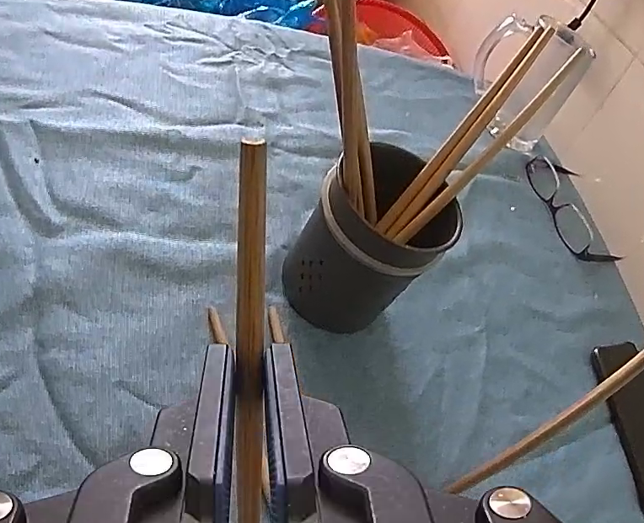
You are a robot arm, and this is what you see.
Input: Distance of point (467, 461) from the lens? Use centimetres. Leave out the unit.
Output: 31.7
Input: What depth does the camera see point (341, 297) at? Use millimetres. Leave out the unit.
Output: 308
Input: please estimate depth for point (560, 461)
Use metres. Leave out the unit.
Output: 0.344
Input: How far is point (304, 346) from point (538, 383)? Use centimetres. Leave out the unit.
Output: 19.6
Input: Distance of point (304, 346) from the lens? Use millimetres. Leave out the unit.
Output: 325
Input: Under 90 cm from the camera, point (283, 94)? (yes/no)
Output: yes
